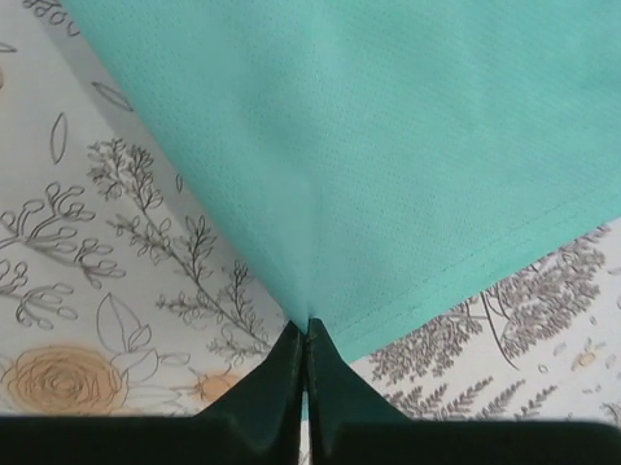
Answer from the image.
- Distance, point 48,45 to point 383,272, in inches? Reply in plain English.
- The Euclidean distance from point 48,45 to point 383,272 measures 4.4in.
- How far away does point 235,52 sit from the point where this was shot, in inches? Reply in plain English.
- The distance between the lens and point 235,52 is 5.0in.
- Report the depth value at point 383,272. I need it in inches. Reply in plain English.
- The distance from the camera to point 383,272 is 6.6in.
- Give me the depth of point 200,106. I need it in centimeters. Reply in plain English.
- Relative to the camera, point 200,106 sits at a depth of 13.2cm.
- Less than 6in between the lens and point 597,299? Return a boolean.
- false
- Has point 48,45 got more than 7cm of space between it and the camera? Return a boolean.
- true
